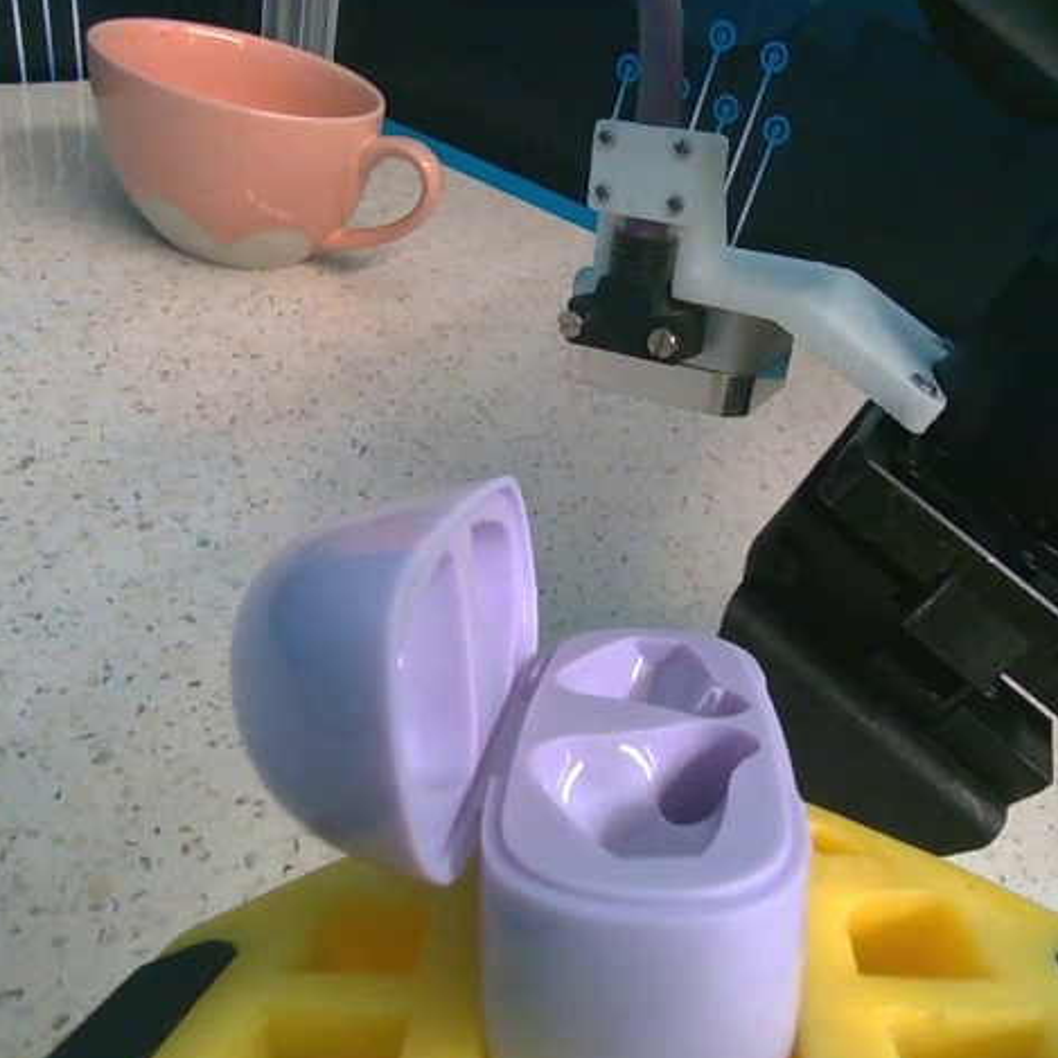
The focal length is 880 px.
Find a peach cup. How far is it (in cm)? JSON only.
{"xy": [247, 138], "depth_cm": 34.3}
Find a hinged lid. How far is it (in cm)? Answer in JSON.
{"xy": [386, 635], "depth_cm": 5.1}
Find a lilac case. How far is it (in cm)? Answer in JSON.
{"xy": [612, 768], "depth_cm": 6.3}
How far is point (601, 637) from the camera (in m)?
0.083
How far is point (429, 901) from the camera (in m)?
0.066
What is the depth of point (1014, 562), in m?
0.131
